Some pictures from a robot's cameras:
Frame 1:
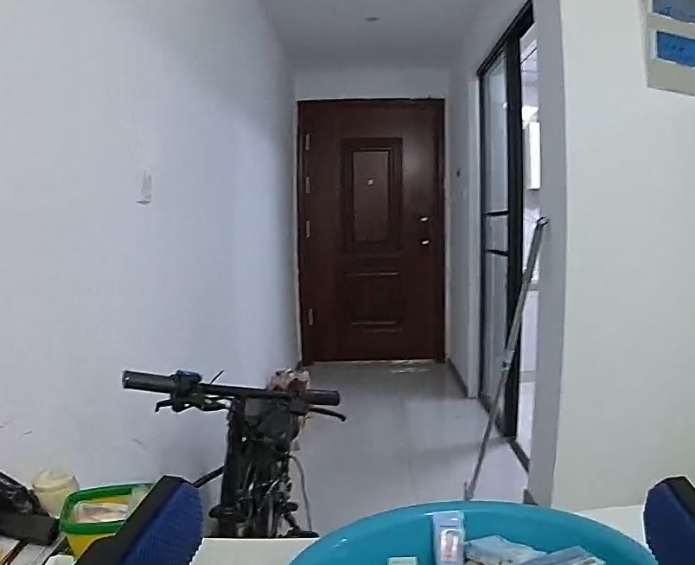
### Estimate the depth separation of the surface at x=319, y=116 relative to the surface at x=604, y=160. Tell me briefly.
Roughly 2.71 meters.

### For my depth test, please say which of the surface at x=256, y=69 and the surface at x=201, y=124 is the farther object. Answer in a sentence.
The surface at x=256, y=69 is further.

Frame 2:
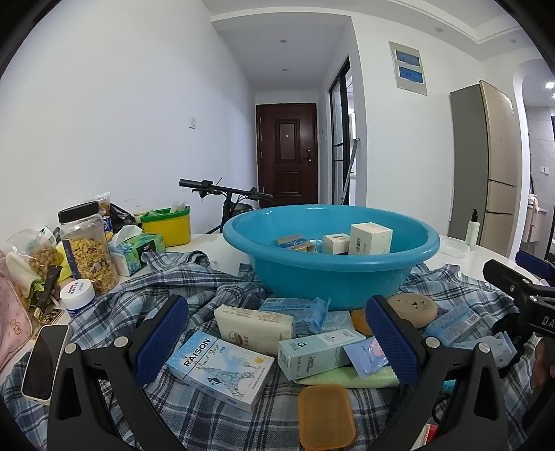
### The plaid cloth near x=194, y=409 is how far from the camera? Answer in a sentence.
The depth is 0.13 meters.

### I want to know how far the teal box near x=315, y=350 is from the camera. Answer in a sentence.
It's 0.15 meters away.

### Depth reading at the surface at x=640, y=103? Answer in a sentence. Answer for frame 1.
Its depth is about 1.53 meters.

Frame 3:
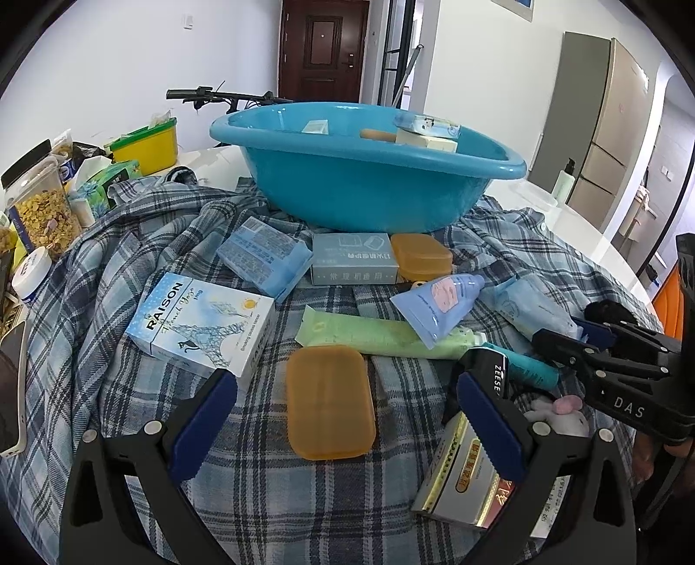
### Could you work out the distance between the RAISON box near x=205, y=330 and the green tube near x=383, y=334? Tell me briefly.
0.10 meters or so.

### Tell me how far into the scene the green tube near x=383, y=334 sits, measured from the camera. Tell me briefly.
0.16 meters from the camera.

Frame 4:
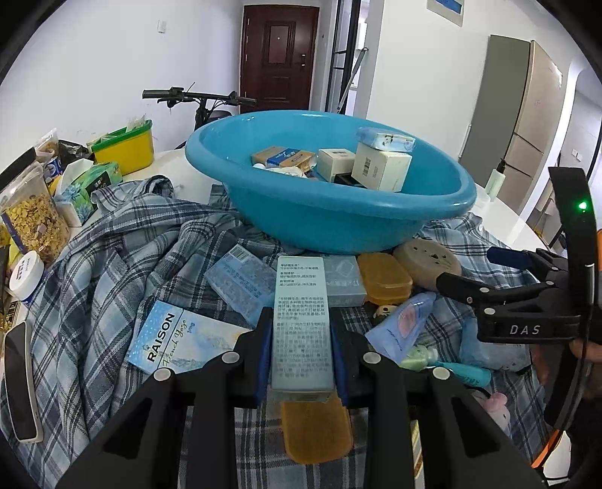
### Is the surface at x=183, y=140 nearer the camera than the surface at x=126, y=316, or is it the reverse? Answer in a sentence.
It's the surface at x=126, y=316.

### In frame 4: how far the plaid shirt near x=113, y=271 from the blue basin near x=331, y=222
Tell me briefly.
0.19 meters or so.

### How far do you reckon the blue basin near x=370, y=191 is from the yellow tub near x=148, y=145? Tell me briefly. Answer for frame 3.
Best guess: 0.44 meters.

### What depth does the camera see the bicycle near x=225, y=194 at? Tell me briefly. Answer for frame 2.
Maybe 0.94 meters.

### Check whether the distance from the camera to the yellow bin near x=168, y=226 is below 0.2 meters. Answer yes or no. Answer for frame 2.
No.

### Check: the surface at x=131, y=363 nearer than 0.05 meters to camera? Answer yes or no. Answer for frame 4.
No.

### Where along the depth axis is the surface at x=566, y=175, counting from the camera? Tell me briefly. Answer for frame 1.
Around 1.60 meters.

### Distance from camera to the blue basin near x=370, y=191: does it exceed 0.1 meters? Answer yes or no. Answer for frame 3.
Yes.

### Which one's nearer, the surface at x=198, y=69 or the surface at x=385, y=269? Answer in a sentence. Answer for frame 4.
The surface at x=385, y=269 is closer to the camera.

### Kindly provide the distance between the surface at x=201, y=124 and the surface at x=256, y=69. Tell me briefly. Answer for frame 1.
Around 1.04 meters.

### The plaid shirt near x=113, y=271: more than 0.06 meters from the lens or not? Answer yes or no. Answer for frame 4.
Yes.

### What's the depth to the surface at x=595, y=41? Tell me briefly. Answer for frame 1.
Around 1.52 meters.

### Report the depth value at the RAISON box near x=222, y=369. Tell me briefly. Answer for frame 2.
Estimated at 0.16 meters.

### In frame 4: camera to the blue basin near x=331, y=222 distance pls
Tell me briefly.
0.17 meters from the camera.

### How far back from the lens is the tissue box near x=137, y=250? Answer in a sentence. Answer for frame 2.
I'd say 0.38 meters.

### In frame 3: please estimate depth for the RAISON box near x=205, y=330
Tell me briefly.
About 0.14 meters from the camera.

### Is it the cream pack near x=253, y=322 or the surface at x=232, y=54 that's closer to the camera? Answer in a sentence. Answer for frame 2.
Pretty sure it's the cream pack near x=253, y=322.

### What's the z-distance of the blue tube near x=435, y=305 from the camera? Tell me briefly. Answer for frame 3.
0.15 meters or so.

